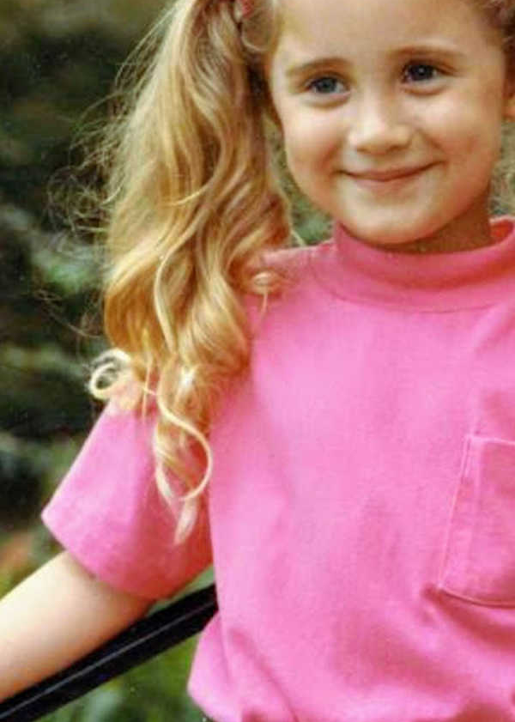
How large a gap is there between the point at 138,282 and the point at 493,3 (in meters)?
0.51

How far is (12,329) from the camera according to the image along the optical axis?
457cm

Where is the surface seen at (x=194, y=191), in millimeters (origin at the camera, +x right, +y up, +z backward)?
(-71, 191, -2274)

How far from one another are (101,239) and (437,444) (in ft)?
4.31

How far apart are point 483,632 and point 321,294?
1.33ft

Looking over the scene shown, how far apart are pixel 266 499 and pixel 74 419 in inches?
94.5

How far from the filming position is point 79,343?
391 centimetres

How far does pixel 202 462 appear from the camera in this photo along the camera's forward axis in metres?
2.24

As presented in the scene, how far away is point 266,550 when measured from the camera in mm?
2137

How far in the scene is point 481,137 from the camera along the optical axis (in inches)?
81.8

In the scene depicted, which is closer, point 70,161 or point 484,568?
point 484,568

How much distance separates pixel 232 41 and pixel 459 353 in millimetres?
443

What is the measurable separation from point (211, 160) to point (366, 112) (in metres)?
0.30

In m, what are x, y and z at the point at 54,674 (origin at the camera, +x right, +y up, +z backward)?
(-0.23, -0.35, -2.29)

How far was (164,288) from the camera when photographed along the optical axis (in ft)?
7.39

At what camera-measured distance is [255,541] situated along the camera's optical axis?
2.15 metres

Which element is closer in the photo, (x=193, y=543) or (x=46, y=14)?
(x=193, y=543)

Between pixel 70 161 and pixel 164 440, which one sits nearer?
pixel 164 440

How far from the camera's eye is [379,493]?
2084 mm

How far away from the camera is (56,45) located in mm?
5213

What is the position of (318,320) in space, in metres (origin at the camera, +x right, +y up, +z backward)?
(0.07, 0.04, -2.19)
